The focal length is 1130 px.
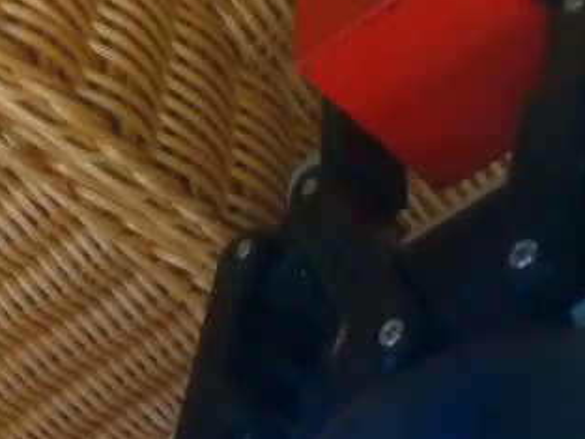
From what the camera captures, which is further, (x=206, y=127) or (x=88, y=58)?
(x=206, y=127)

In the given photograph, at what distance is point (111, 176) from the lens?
28.1 cm

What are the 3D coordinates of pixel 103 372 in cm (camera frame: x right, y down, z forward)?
(-6.6, 5.4, 40.5)

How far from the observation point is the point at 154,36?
0.297m

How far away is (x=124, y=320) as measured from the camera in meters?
0.390

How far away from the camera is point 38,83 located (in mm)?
264

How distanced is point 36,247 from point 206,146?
3.75 inches

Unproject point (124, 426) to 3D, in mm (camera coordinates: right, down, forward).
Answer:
(-62, 76, 423)

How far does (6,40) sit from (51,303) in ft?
0.469

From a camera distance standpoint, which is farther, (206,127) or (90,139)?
(206,127)

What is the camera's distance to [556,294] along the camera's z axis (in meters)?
0.141

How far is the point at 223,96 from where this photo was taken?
1.018 ft

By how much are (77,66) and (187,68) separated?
37 millimetres

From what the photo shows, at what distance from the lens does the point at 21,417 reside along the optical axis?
1.378ft

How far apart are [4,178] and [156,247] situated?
0.253ft

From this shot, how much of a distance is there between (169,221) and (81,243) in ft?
0.280

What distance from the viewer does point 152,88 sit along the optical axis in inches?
11.43

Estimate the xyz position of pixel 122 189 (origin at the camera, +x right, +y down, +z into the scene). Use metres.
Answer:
(-0.042, -0.007, 0.283)

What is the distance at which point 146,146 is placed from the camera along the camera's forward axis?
0.284 metres

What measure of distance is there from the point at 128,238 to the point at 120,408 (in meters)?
0.136
